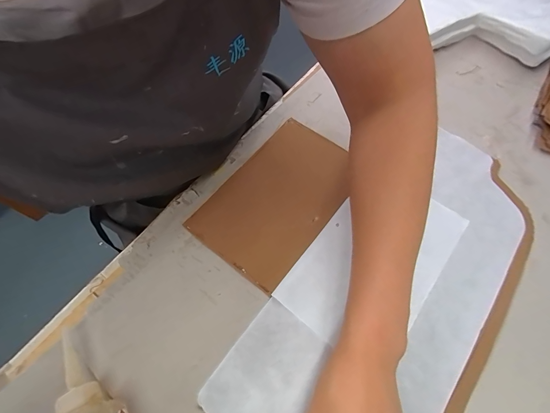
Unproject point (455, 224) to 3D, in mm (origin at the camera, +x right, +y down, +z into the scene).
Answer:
(204, 20, 312)

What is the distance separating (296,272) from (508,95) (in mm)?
405

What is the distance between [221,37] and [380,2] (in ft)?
0.358

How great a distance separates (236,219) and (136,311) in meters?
0.137

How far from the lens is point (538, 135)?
0.359 m

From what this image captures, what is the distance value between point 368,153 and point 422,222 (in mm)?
71

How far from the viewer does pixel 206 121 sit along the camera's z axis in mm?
256

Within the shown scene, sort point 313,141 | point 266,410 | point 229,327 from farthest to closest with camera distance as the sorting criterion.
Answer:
point 313,141 > point 229,327 > point 266,410

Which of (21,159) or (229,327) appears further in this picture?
(229,327)

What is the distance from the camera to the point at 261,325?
27.0 centimetres

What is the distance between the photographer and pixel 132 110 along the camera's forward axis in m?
0.204

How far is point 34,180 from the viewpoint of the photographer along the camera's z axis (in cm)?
19.9

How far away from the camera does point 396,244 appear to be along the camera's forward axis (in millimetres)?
215

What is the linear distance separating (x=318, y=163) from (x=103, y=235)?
1.190ft

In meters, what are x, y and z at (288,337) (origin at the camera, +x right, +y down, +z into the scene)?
(0.013, 0.126, 0.265)

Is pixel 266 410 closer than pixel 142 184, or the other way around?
pixel 266 410

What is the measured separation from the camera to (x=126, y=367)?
253 mm

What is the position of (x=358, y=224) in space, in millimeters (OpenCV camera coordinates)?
(70, 15, 231)

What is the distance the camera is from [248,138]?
0.371 meters

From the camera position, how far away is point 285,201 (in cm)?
33.1

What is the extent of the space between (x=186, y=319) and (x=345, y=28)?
0.944ft

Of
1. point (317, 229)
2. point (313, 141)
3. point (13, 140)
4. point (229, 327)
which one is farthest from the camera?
point (313, 141)

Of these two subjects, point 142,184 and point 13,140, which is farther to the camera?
point 142,184
